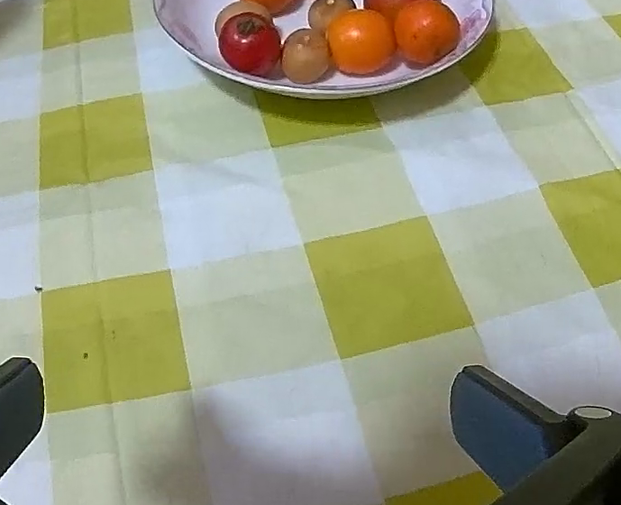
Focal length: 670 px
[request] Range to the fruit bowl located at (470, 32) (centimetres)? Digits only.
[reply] 32.1
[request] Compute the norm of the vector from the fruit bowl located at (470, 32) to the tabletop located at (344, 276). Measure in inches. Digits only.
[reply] 5.7
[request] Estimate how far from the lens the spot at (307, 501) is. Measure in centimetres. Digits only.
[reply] 21.9
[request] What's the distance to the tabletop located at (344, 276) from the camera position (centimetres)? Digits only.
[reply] 27.4
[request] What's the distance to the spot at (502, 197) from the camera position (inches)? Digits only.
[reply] 11.7
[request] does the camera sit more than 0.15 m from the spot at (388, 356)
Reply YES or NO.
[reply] YES
